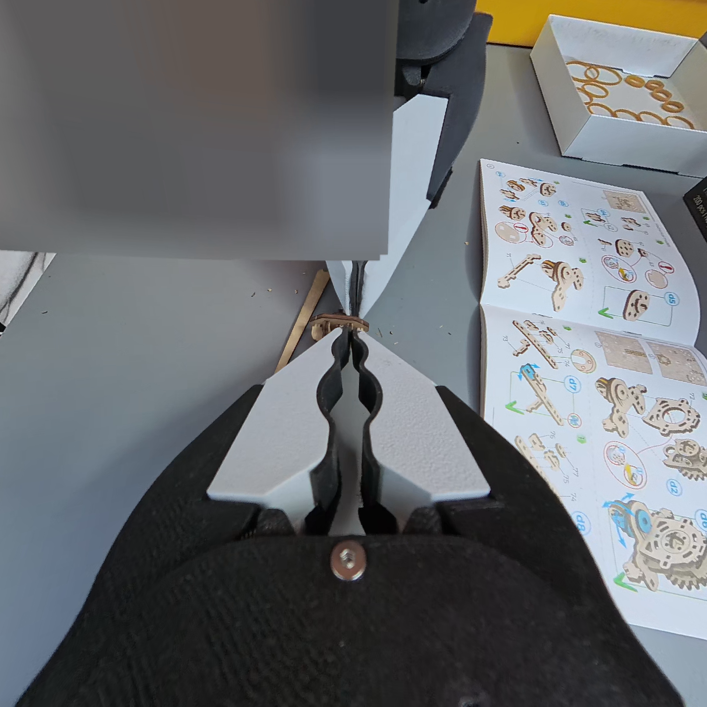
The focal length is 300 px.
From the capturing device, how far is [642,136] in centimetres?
24.9

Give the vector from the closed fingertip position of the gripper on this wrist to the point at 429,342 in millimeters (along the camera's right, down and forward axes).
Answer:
(48, 7, 27)

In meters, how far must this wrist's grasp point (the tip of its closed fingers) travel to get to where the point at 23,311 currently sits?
0.18

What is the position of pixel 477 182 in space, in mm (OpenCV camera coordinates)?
(102, -141, 245)

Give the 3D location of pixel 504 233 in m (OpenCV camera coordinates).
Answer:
(0.106, -0.085, 0.209)

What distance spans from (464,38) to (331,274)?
0.11 m

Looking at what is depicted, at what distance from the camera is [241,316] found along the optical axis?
17.6 centimetres

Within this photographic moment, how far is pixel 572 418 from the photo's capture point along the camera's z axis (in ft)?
0.54

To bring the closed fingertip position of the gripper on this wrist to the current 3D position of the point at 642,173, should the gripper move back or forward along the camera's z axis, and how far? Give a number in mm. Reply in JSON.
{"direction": "forward", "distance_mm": 117}

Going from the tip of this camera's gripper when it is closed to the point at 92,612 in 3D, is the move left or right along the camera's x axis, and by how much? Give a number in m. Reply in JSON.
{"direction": "left", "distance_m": 0.040}

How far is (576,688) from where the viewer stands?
0.04 meters

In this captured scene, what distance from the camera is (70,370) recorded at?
15.4 cm

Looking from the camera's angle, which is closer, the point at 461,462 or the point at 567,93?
the point at 461,462

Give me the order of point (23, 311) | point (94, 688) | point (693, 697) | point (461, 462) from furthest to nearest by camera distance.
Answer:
point (23, 311) > point (693, 697) > point (461, 462) > point (94, 688)

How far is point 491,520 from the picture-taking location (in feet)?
0.20

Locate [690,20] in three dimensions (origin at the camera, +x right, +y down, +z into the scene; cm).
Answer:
(37.7, -37.3, 33.1)

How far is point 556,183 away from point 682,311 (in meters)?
0.14

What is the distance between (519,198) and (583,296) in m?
0.10

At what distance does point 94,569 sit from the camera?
12.2 centimetres

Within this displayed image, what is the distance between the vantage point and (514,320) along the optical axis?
18.6cm

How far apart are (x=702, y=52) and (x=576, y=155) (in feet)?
0.75

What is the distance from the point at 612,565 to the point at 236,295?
0.24 m

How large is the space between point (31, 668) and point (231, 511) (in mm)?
133

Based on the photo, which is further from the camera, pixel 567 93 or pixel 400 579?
pixel 567 93

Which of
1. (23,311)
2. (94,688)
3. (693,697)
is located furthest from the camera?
(23,311)

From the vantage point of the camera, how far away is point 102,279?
178 millimetres

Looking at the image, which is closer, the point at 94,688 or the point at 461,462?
the point at 94,688
